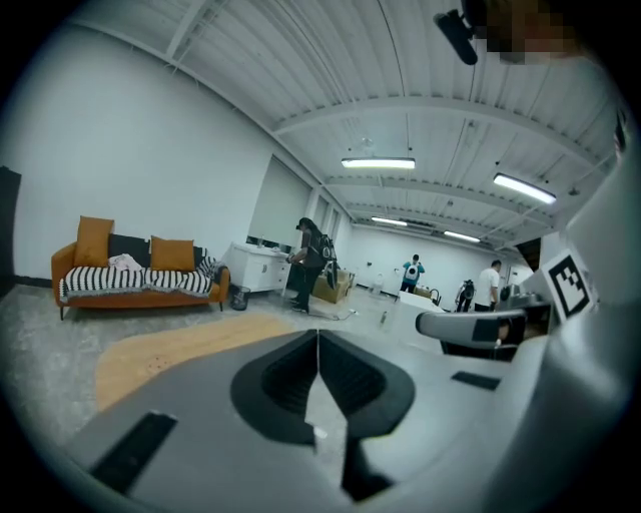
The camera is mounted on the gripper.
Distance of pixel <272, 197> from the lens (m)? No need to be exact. approx. 2.8 metres
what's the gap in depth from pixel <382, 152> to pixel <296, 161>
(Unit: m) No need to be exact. approx. 0.7 metres
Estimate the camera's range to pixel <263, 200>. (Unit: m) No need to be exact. approx. 2.6 metres
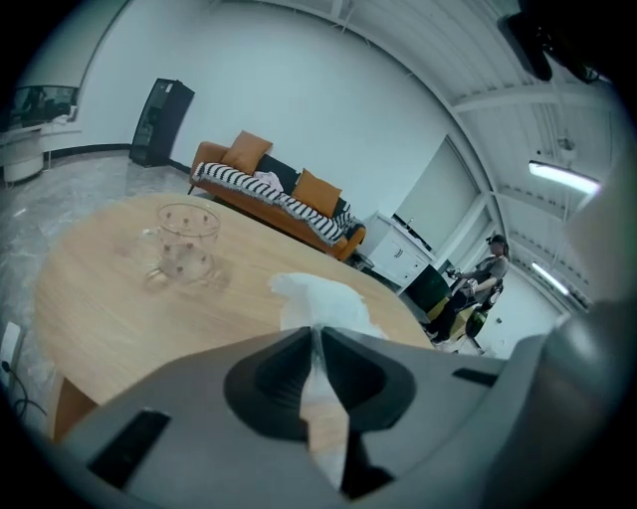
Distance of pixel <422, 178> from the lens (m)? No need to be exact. approx. 1.9 metres
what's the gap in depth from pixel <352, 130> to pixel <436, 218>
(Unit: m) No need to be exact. approx. 0.8 metres
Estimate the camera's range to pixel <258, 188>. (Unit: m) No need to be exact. approx. 1.1 metres
